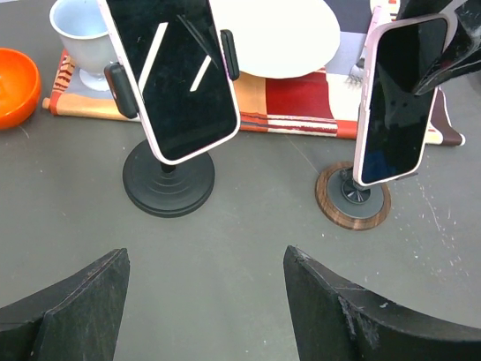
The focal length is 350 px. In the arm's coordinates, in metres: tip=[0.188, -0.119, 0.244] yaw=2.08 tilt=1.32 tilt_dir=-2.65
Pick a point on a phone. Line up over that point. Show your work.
Phone: at (166, 40)
Going straight down, the gripper lands at: (194, 328)
Offset right in the picture ≈ -0.026 m
Offset up in the picture ≈ 0.152 m
Picture right, in the arm's axes = (cos(yaw), sin(yaw)) = (cos(2.08), sin(2.08)) = (-0.487, 0.873)
Picture up, in the arm's axes = (-sin(yaw), cos(yaw)) = (-0.873, -0.487)
Move = offset right × picture right + offset up × picture up = -0.026 × (-0.487, 0.873) + 0.152 × (-0.873, -0.487) = (-0.120, -0.097) m
New position = tip + move = (0.188, -0.119) + (-0.120, -0.097) = (0.068, -0.216) m
Length of the move = √((-0.120)² + (-0.097)²) = 0.154 m
Already lined up (within 0.02 m)? 0.154 ≥ 0.02, so no
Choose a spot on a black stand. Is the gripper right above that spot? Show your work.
Black stand: at (164, 190)
Going straight down, the gripper lands at: (194, 328)
Offset right in the picture ≈ -0.038 m
Offset up in the picture ≈ 0.151 m
Picture right, in the arm's axes = (cos(yaw), sin(yaw)) = (cos(2.08), sin(2.08)) = (-0.487, 0.873)
Picture up, in the arm's axes = (-sin(yaw), cos(yaw)) = (-0.873, -0.487)
Move = offset right × picture right + offset up × picture up = -0.038 × (-0.487, 0.873) + 0.151 × (-0.873, -0.487) = (-0.113, -0.107) m
New position = tip + move = (0.188, -0.119) + (-0.113, -0.107) = (0.075, -0.226) m
Length of the move = √((-0.113)² + (-0.107)²) = 0.156 m
Lined up (within 0.02 m)? 0.156 ≥ 0.02, so no
